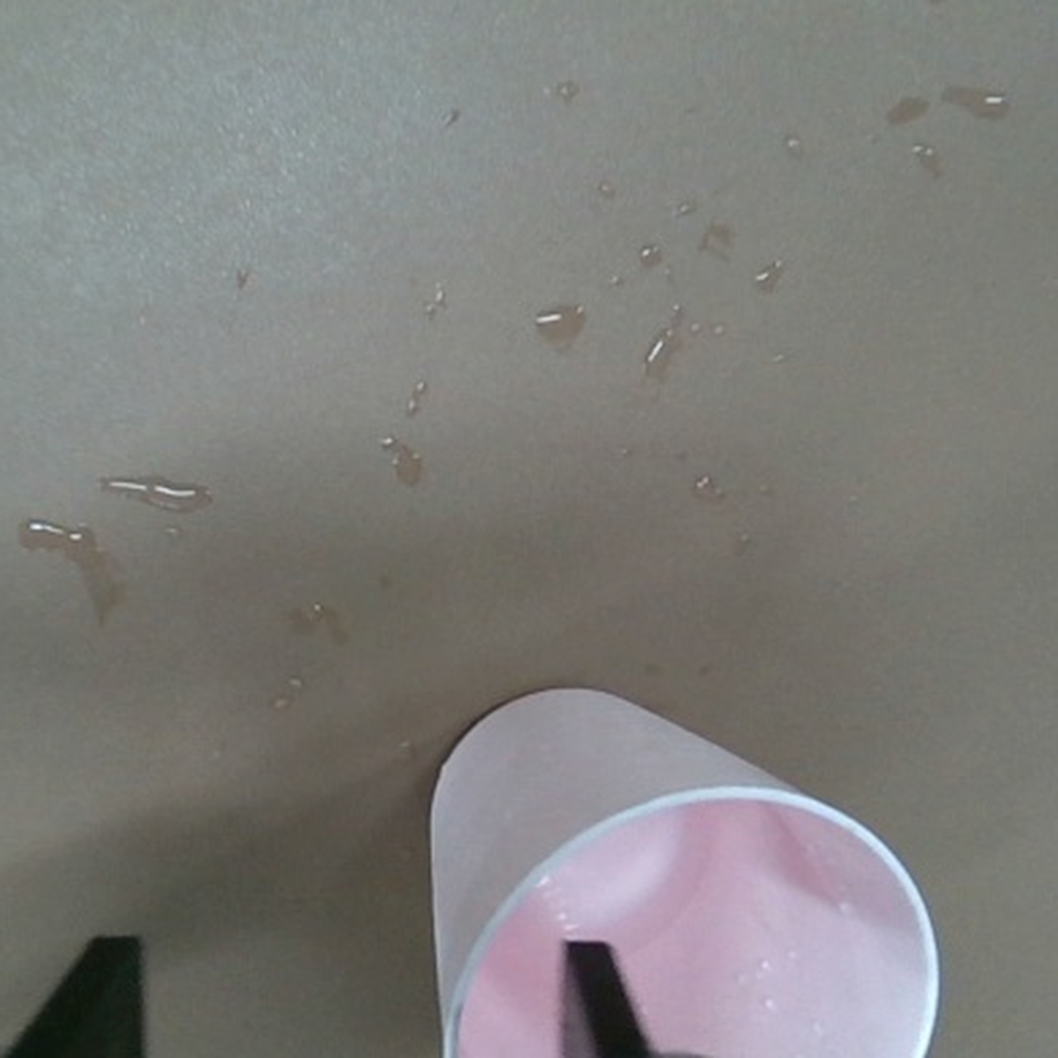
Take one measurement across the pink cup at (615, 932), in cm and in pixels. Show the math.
True size: about 6.8 cm
Edges: (441, 982), (890, 855)
Apparent size = sqrt((890 - 441)^2 + (982 - 855)^2) = 467 px
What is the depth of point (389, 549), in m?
0.214
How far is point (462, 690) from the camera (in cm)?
22.3
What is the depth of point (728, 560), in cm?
22.6
